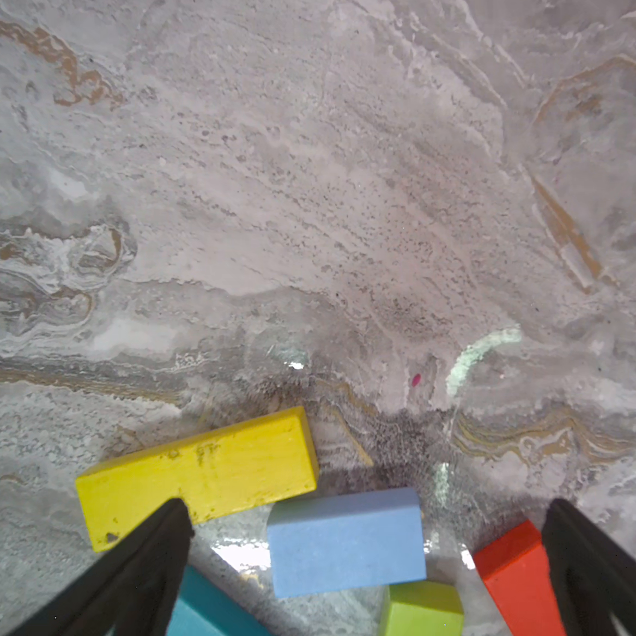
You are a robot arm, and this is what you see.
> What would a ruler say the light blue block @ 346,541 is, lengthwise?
Around 6.0 cm
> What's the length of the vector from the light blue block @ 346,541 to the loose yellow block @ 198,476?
Around 6.2 cm
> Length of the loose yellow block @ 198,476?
Around 9.1 cm
